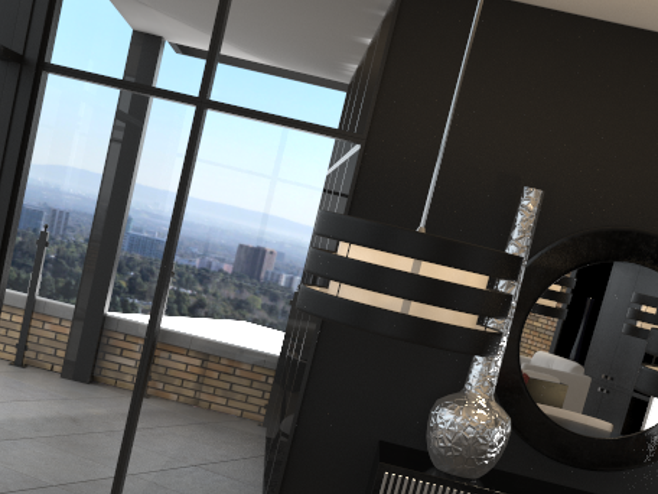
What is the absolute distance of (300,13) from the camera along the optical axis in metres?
5.77

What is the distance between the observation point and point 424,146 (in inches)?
227

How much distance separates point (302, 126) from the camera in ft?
18.8

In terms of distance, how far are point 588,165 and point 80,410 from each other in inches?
98.6

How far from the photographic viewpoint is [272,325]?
19.0 feet

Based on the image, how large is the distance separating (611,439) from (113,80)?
8.89 feet

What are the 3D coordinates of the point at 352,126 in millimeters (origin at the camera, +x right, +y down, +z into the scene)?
(97, -516, 5769)

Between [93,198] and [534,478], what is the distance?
7.73ft

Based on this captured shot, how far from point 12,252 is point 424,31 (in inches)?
81.5

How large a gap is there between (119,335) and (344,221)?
9.30 feet

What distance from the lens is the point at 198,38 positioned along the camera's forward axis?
5.78 m

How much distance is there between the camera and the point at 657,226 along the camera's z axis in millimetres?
5736

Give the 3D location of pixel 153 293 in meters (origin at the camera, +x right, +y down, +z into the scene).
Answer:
(-0.80, 0.21, 5.80)

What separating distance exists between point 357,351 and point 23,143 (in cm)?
176

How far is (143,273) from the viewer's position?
5.80 m

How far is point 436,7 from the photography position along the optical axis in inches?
227

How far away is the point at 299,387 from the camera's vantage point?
5.78 metres

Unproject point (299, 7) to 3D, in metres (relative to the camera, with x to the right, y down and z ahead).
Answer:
(-0.14, -1.02, 5.77)
